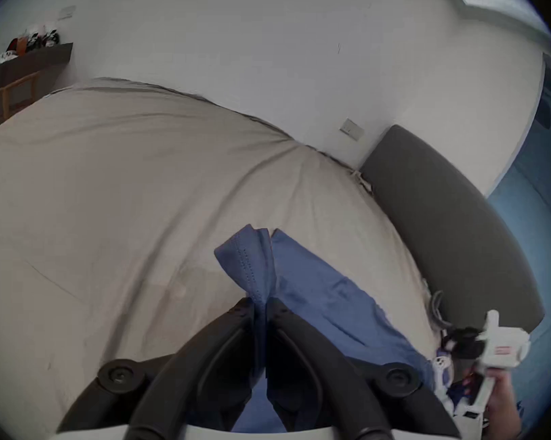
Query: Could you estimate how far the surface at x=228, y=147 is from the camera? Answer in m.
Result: 0.632 m
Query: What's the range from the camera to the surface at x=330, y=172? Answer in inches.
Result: 40.5 in
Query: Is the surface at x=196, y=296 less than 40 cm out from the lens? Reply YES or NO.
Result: YES
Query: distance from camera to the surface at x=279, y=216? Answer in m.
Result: 0.507 m
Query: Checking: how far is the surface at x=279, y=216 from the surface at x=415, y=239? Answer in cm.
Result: 83.6 cm
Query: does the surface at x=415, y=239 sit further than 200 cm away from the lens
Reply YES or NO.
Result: NO
